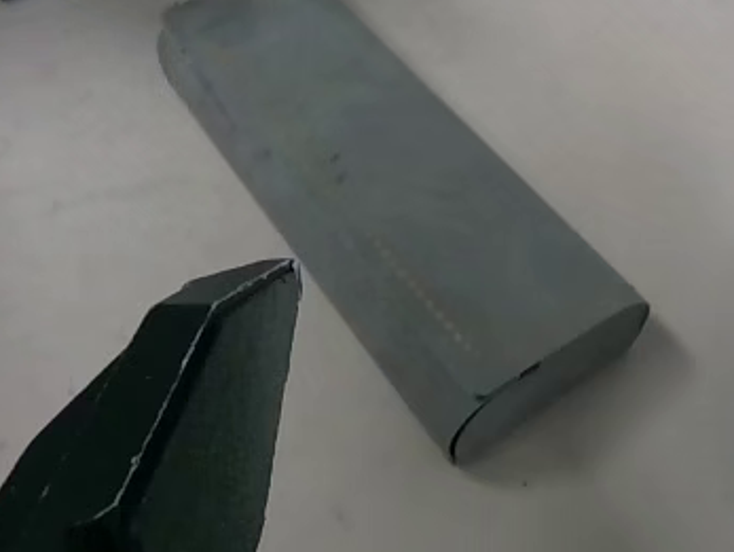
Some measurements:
<question>Which one's nearer, point [180, 375] or point [644, 161]? Reply in plain English.</question>
<answer>That's point [180, 375].</answer>
<question>Kindly provide the distance between point [60, 195] and point [180, 375]. Reply in plain English.</question>
<answer>The distance is about 0.185 meters.</answer>
<question>Please report the distance between the lens and point [113, 193]. Reply in plain English.</question>
<answer>Looks like 0.242 meters.</answer>
